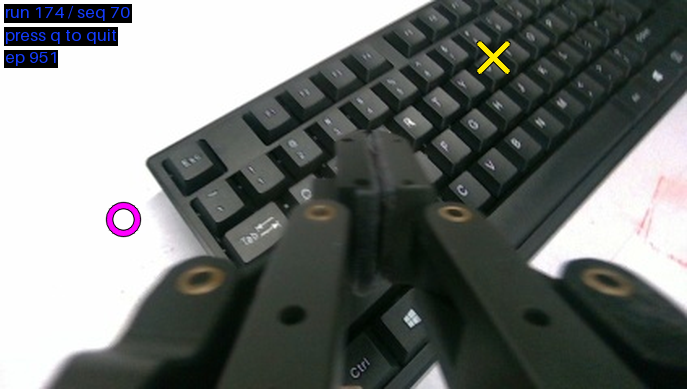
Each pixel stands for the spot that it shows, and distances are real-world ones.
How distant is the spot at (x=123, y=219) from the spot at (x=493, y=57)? 187 millimetres
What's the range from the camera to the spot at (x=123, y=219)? 145 millimetres
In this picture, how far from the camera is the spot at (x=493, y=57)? 176 millimetres
